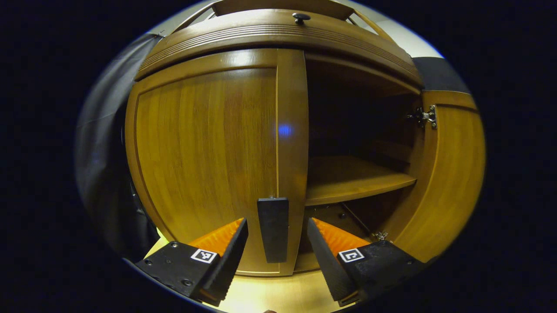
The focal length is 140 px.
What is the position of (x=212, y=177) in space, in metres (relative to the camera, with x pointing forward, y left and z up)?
(0.142, 0.073, -0.025)

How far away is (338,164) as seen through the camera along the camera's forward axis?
0.313 m

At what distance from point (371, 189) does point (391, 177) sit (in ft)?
0.292

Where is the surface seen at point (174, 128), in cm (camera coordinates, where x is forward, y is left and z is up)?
(12.6, 11.9, 3.8)

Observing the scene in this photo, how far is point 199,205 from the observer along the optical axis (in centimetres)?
15.0

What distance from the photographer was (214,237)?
94 millimetres

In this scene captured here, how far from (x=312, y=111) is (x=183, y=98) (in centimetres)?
37.6

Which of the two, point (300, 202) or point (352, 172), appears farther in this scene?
point (352, 172)

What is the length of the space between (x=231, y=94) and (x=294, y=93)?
0.207ft

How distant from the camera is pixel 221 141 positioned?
0.440ft

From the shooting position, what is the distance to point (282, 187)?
0.147 metres

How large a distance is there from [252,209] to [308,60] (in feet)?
0.719

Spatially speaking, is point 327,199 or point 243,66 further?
point 327,199

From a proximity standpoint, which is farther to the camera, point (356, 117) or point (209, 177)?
point (356, 117)

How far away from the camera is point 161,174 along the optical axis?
13.7 cm

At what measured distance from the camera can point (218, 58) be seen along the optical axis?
0.349 feet

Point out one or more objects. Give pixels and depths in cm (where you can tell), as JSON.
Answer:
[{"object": "dark vertical handle", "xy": [273, 229]}, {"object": "shoe cabinet", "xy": [278, 39]}, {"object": "drawer knob", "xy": [300, 17]}, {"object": "light wooden floor", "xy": [278, 295]}, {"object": "shelf", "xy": [352, 178], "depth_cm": 21.8}]

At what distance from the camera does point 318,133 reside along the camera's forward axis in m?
0.437
